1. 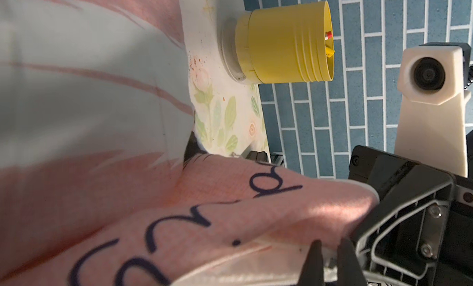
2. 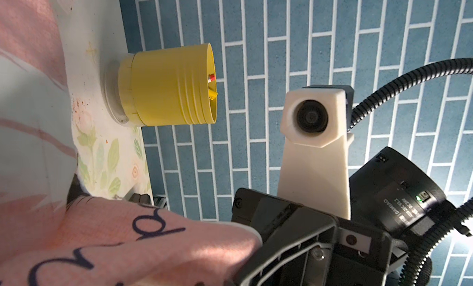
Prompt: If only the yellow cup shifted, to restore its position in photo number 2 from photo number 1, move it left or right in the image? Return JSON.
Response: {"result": "left"}

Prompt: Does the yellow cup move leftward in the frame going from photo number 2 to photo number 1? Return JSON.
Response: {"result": "no"}

